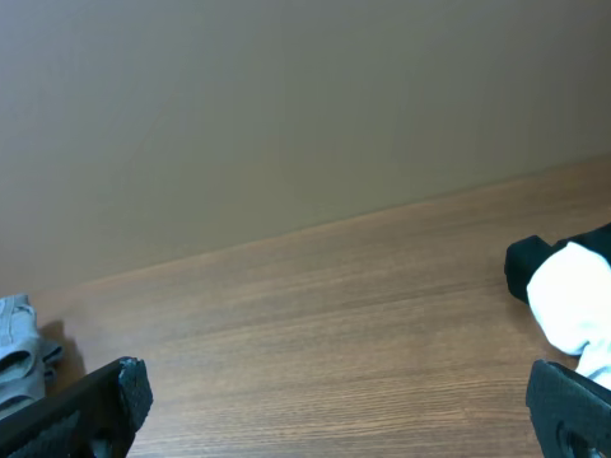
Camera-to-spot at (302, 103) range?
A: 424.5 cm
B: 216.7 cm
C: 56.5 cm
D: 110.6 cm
C: 56.5 cm
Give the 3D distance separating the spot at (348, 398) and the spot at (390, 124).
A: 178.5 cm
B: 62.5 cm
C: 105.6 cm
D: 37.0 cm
D: 37.0 cm
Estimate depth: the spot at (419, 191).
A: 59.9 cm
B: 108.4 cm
A: 59.9 cm
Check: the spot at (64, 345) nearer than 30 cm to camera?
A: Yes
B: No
B: No
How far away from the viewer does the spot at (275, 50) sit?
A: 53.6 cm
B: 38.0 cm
A: 53.6 cm
